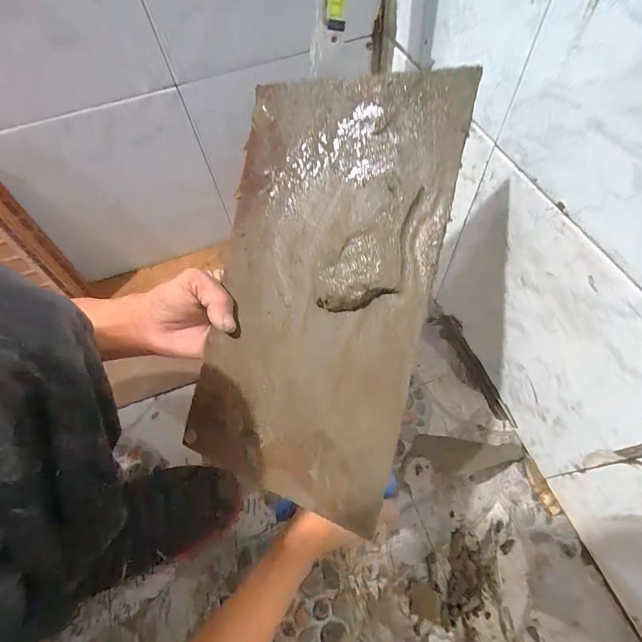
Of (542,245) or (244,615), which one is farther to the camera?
(542,245)

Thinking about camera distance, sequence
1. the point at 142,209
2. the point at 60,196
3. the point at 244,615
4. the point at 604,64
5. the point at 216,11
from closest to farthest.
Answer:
the point at 604,64 → the point at 244,615 → the point at 216,11 → the point at 60,196 → the point at 142,209

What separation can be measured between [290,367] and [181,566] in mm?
348

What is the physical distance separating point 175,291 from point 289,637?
0.420 meters

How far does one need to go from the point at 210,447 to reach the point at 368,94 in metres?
0.343

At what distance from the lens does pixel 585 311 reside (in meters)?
0.316

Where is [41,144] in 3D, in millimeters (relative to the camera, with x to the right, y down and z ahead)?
(-380, -240, 468)

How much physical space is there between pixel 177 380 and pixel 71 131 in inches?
15.04

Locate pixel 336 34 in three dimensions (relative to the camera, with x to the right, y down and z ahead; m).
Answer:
(0.016, -0.301, 0.362)

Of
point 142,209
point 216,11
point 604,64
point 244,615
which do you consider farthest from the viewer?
point 142,209

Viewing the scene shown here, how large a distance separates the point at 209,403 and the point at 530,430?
16.11 inches

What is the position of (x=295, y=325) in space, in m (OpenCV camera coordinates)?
(-0.022, 0.004, 0.298)

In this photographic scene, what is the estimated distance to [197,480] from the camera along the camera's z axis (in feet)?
1.547

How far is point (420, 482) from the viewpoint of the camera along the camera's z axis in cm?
48.0

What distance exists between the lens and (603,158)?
0.259 metres

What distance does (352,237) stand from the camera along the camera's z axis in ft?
0.880

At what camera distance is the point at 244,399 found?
31.4 cm

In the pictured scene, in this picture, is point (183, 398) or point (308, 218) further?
point (183, 398)

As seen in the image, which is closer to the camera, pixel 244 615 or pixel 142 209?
pixel 244 615

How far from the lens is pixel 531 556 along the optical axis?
1.389 ft

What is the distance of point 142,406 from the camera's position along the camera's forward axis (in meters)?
0.557

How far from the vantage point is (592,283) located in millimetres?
301

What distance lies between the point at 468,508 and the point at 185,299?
0.441 metres
